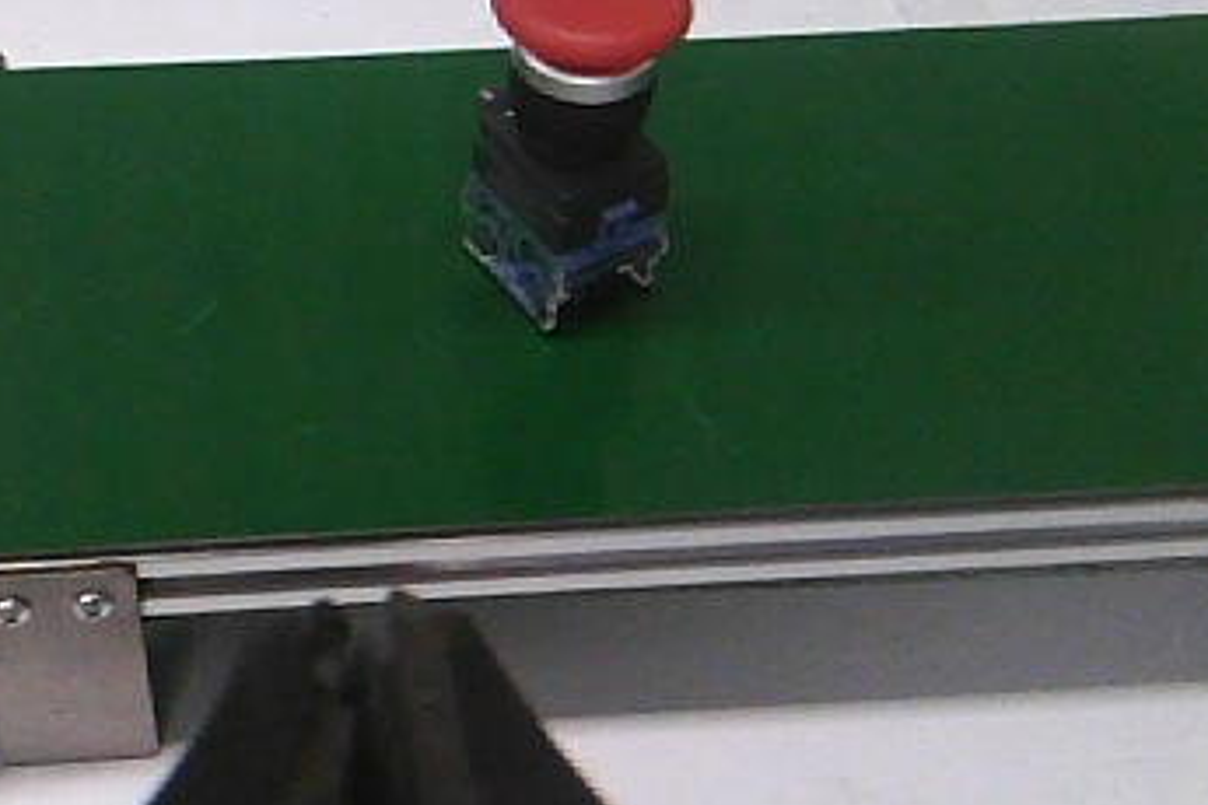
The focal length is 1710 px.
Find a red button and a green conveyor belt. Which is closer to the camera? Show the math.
Red button: pixel (586, 1), depth ≈ 31.7 cm
Green conveyor belt: pixel (26, 309), depth ≈ 36.9 cm
Compare the depths: 31.7 < 36.9
Closer to the camera: red button
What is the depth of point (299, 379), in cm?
35.5
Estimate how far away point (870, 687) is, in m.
0.387
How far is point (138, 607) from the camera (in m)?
0.333
